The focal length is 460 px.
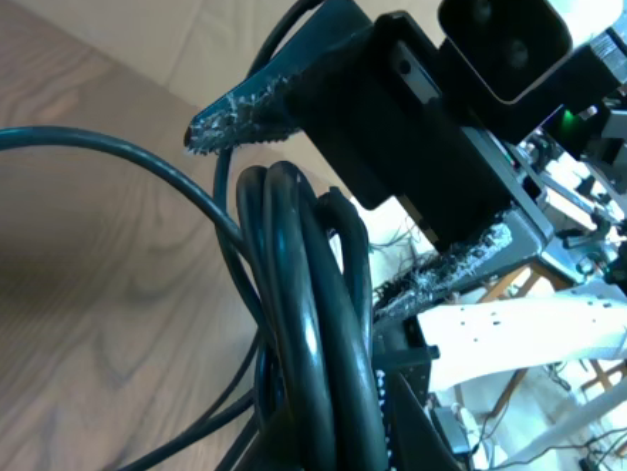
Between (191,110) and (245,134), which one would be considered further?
(191,110)

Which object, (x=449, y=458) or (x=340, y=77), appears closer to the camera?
(x=449, y=458)

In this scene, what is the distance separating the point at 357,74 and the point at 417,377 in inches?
10.47

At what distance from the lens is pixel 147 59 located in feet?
2.73

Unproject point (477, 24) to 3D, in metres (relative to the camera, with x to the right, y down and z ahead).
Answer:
(0.054, -0.069, 0.147)

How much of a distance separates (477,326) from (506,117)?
0.25 meters

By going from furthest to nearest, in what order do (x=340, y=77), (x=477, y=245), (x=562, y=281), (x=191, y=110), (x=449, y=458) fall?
(x=562, y=281)
(x=191, y=110)
(x=340, y=77)
(x=477, y=245)
(x=449, y=458)

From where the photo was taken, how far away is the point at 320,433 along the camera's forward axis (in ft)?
0.20

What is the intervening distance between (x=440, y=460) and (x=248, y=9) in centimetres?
83.4

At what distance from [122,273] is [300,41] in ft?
1.32

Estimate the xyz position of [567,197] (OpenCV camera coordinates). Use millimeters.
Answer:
(1287, -195, 2222)

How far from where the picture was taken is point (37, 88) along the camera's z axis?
0.66 m

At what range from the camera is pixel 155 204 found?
2.006 ft

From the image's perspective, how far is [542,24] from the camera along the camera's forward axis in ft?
0.42

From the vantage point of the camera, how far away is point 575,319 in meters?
0.38

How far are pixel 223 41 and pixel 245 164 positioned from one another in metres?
0.21

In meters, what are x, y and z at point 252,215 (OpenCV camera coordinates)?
(-0.010, -0.003, 0.075)

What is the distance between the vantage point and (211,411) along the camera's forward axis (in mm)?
436

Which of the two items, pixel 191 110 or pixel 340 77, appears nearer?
pixel 340 77

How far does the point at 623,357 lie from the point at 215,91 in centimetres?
74.7

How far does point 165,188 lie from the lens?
647 mm

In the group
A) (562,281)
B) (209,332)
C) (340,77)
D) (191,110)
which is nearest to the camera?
(340,77)

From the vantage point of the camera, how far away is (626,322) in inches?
14.94
